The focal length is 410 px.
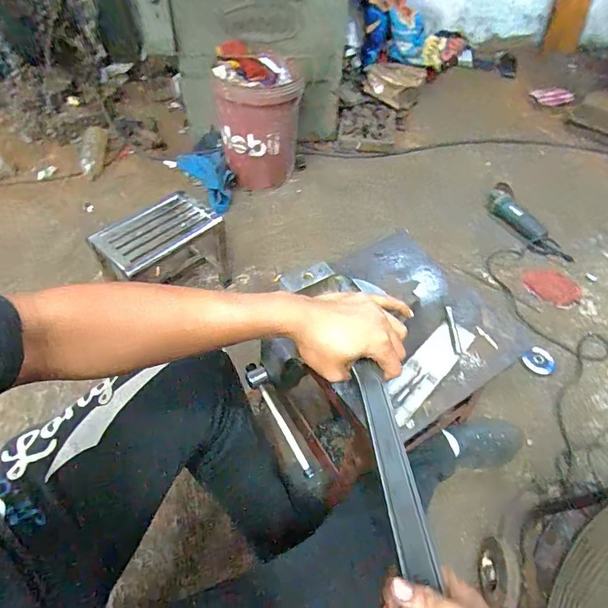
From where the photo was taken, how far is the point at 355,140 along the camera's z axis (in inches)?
68.70

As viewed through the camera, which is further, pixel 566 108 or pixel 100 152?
pixel 566 108

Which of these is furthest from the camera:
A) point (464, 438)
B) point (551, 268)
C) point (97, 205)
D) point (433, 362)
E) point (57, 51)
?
point (57, 51)

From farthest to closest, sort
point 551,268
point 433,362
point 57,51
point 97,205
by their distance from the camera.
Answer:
point 57,51
point 97,205
point 551,268
point 433,362

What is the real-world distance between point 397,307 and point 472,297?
420 millimetres

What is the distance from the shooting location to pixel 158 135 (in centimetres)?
163.7

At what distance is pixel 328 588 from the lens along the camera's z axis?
51.3cm

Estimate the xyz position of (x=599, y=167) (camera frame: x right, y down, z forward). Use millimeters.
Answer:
(1235, -572, 1726)

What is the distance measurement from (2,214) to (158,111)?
2.559ft

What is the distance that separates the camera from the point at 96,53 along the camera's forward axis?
1783 mm

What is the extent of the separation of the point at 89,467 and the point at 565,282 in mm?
1397

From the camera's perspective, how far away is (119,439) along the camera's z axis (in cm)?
50.6

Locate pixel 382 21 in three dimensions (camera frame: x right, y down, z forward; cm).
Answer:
(35.7, -128.9, 188.1)

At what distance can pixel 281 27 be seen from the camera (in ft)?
4.682

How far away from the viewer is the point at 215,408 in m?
0.604

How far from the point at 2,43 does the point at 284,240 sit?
3.736ft

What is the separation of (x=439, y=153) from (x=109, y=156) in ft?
4.377

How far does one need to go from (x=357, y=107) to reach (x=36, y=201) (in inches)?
52.90

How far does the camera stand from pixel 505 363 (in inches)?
27.77

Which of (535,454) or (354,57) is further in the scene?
(354,57)

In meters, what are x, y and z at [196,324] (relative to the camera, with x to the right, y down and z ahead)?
(-0.099, 0.019, 0.383)

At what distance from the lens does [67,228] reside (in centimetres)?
139.9

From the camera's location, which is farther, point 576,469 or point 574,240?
point 574,240
